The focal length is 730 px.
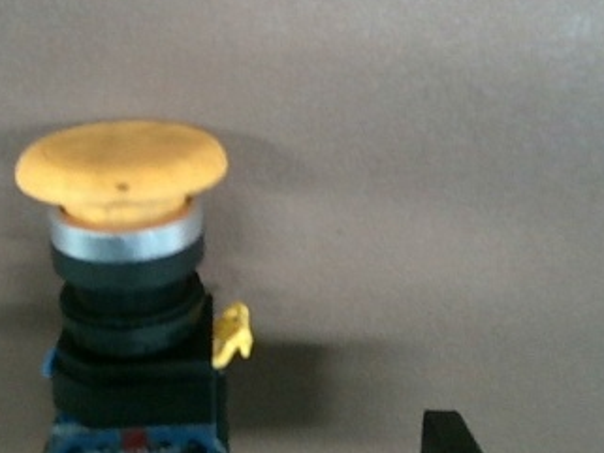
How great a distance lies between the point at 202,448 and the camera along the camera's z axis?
0.145m

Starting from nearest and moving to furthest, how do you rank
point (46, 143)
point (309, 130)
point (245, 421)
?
point (46, 143) → point (309, 130) → point (245, 421)

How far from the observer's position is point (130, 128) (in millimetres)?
142

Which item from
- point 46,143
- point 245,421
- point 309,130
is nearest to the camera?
point 46,143

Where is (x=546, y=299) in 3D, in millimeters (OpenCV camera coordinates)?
(56, 17, 173)

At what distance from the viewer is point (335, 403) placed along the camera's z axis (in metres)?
0.176

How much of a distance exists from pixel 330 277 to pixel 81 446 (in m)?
0.063

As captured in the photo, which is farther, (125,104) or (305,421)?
(305,421)

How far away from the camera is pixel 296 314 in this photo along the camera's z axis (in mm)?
168

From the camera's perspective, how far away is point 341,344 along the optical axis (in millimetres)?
171

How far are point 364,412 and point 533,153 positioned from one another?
0.072 m

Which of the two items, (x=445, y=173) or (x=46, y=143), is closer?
(x=46, y=143)

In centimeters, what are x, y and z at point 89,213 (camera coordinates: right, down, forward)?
(-3.7, -0.2, 12.5)

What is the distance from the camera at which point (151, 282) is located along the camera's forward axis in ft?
0.430

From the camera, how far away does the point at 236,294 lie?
0.165 m

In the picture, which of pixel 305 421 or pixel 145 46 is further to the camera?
pixel 305 421

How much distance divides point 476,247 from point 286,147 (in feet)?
0.161

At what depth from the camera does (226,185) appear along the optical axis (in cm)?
15.6

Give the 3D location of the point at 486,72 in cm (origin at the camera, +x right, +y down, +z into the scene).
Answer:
(3.9, -3.3, 15.4)

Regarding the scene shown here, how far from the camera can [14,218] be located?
15.3 centimetres

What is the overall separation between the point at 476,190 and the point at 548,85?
27 mm

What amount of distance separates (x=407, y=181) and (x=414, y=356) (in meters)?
0.043

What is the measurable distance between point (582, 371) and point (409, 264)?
0.171 ft
